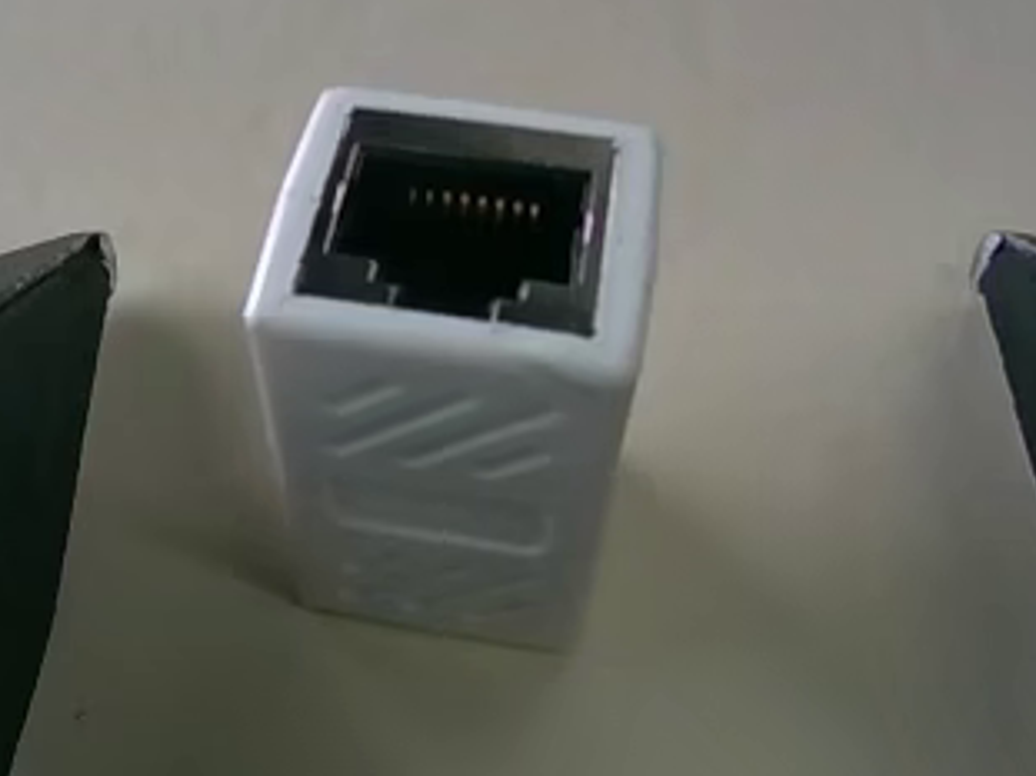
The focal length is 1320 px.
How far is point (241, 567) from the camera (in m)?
0.097
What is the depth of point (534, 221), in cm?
8.5
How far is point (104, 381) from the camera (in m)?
0.106
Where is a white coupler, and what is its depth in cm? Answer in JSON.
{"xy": [454, 361], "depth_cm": 7.6}
